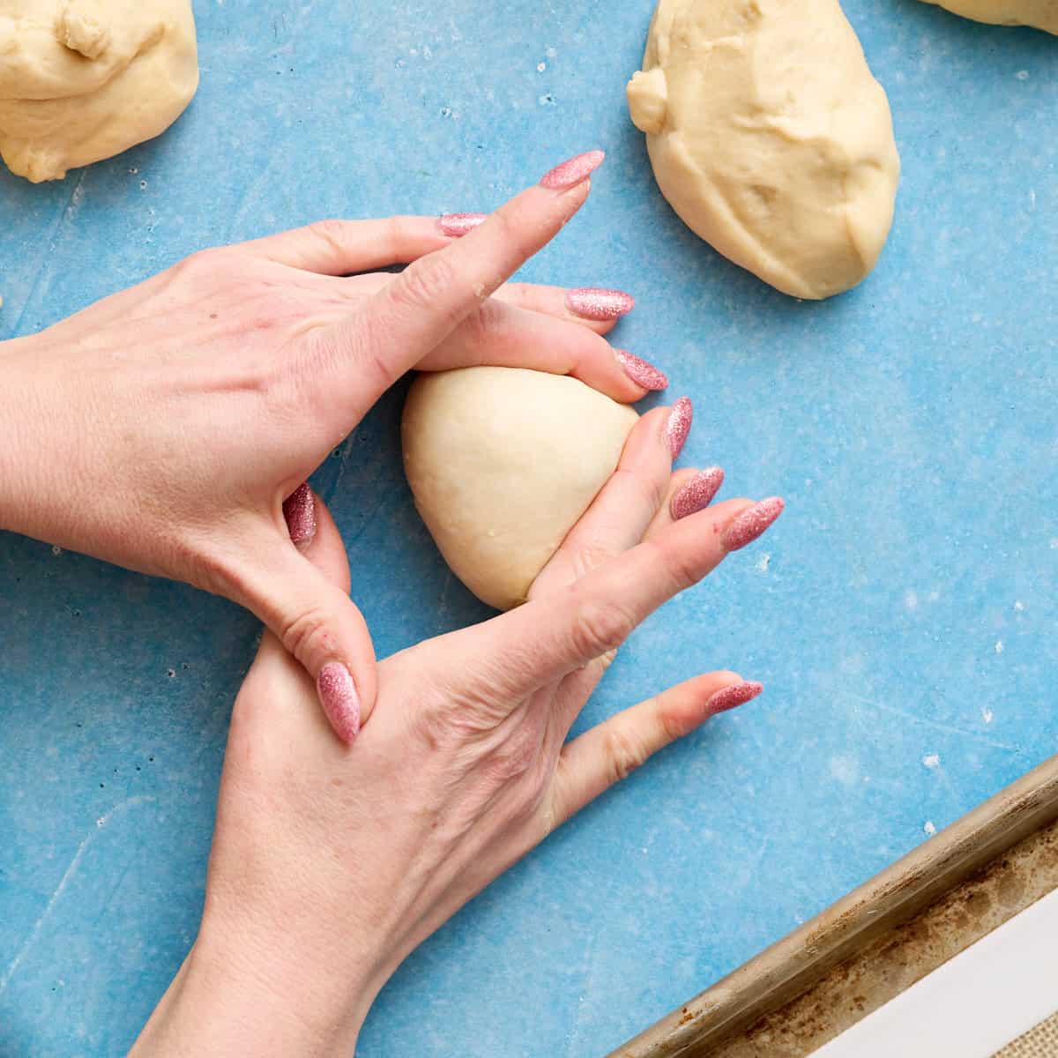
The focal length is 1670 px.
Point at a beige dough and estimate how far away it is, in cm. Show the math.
Pixel: (507, 469)
Opposite edges: (465, 583), (543, 374)
Apparent span = √((543 − 465)² + (583 − 374)²) = 223 px
True span ≈ 6.0 cm
Depth = focal length × true span / apparent span = 1670 × 6.0 / 223 = 44.9 cm
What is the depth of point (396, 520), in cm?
47.8
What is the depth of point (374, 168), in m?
0.48
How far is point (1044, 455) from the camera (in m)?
0.48
